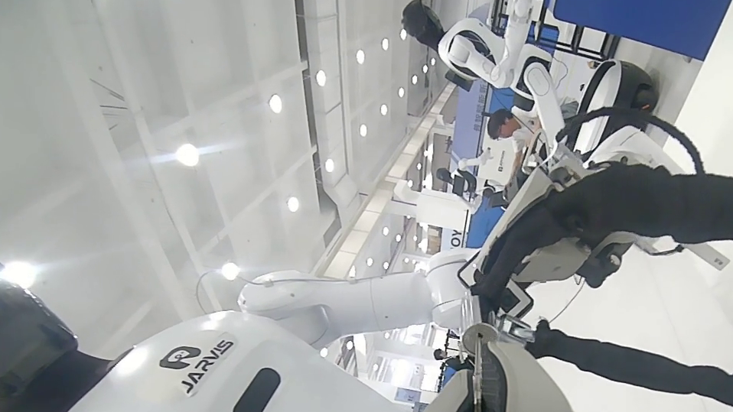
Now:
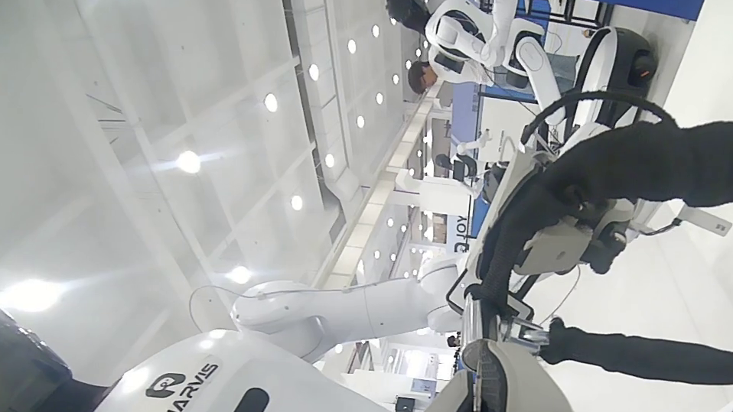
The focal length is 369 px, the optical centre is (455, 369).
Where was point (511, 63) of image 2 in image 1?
[518, 86]
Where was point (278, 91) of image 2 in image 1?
[283, 93]
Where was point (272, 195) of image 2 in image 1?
[268, 194]
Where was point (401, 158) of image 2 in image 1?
[401, 169]
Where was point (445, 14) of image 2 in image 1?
[459, 34]
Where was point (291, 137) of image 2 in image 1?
[292, 139]
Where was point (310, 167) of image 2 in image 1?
[309, 170]
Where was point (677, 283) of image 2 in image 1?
[664, 308]
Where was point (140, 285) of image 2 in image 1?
[127, 272]
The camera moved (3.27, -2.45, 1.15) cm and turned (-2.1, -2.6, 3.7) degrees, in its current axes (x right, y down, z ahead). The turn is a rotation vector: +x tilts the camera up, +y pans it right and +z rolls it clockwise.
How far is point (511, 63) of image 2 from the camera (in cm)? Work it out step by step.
Match in image 1: (518, 86)
Lens distortion: too large to triangulate
Depth ≈ 231.0 cm
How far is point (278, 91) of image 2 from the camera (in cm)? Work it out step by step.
Match in image 1: (283, 93)
Lens distortion: too large to triangulate
Depth ≈ 407.0 cm
